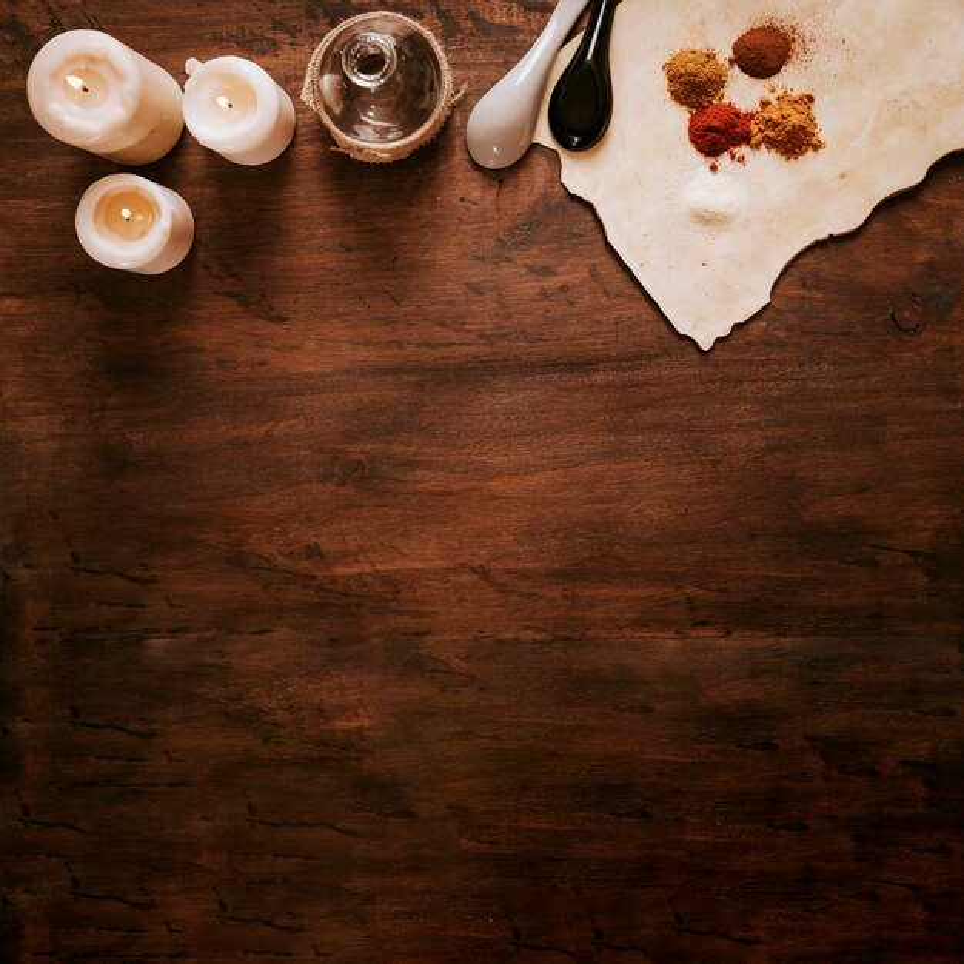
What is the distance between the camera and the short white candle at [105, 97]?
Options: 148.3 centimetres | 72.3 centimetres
72.3 centimetres
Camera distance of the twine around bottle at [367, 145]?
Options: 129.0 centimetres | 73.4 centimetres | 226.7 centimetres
73.4 centimetres
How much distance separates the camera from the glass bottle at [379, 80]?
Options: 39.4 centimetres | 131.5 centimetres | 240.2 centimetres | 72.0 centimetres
72.0 centimetres
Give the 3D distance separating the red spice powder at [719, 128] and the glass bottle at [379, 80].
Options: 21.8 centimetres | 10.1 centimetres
21.8 centimetres
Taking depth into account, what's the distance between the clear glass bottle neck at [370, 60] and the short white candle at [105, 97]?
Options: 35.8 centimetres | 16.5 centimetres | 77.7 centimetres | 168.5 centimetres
16.5 centimetres
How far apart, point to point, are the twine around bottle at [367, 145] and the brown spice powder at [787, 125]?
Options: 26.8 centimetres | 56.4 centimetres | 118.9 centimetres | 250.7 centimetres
26.8 centimetres
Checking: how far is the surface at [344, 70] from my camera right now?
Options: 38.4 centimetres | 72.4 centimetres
72.4 centimetres
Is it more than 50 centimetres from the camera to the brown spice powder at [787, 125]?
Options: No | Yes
Yes
